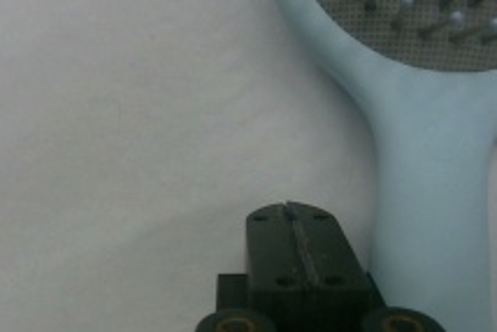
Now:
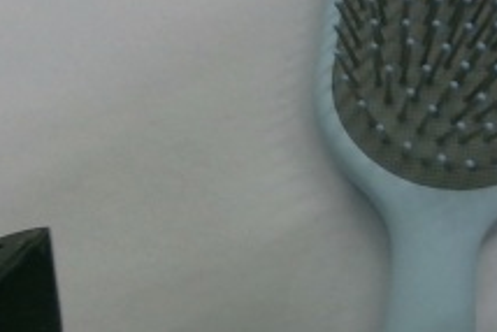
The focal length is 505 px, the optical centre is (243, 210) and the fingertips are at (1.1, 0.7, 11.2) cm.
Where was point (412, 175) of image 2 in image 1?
[407, 55]
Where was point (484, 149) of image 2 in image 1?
out of view
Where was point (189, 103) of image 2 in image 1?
[112, 4]
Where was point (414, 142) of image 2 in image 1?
[409, 7]
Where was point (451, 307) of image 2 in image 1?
[458, 227]
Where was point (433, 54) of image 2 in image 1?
out of view
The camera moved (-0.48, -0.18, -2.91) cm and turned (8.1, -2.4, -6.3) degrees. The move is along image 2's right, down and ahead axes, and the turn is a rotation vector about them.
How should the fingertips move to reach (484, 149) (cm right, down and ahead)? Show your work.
Same point in image 1: out of view, so can't triangulate
Estimated depth ≈ 12.4 cm
Right of the camera = (x - centre x) × depth / focal length = (484 - 243) × 12.4 / 505 = 5.9 cm
Down from the camera = (y - centre y) × depth / focal length = (149 - 210) × 12.4 / 505 = -1.5 cm
Offset = (right, down, depth) - fingertips = (5.9, -1.5, 12.4) - (1.1, 0.7, 11.2) = (4.8, -2.2, 1.2) cm
Between the fingers? no
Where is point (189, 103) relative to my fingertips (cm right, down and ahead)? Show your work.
Same point in image 1: (112, 4)
Lens distortion: small
Corrected for the turn = (112, 4) rotated by (-8.1, 2.4, 6.3) degrees = (158, 73)
Parallax in x = 158 - 189 = -31 px
Pixels from centre = 158 - 243 = -85 px
Depth = (focal length × move right - pixels from centre × move ahead) / parallax = (505 × (-0.48) - (-85) × (-2.91)) / (-31) = (-242.4 - 247.35) / (-31) = -489.75 / (-31) = 15.8 cm
Right of the camera = (x - centre x) × depth / focal length = (189 - 243) × 15.8 / 505 = -1.7 cm
Down from the camera = (y - centre y) × depth / focal length = (103 - 210) × 15.8 / 505 = -3.3 cm
Offset = (right, down, depth) - fingertips = (-1.7, -3.3, 15.8) - (1.1, 0.7, 11.2) = (-2.8, -4.0, 4.6) cm
Between the fingers? no
